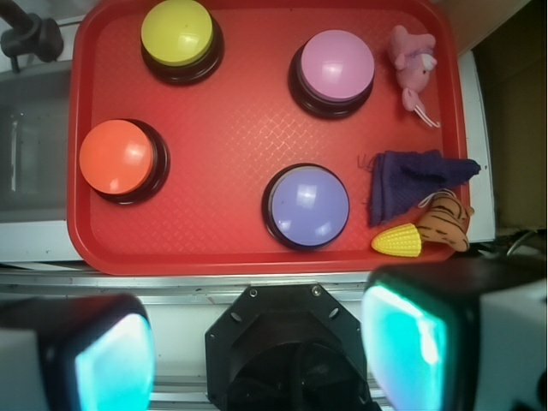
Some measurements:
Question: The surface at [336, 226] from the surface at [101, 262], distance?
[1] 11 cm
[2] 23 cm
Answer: 2

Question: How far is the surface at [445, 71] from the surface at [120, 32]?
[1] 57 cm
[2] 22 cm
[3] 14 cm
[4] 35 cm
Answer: 4

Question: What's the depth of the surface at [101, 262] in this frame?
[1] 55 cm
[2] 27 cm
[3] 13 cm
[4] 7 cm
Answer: 2

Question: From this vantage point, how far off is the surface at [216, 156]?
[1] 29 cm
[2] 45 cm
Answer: 1

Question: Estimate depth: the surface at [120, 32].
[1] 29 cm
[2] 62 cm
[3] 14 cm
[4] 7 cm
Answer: 1

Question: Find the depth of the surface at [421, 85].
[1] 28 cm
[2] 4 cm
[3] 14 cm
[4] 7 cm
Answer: 1

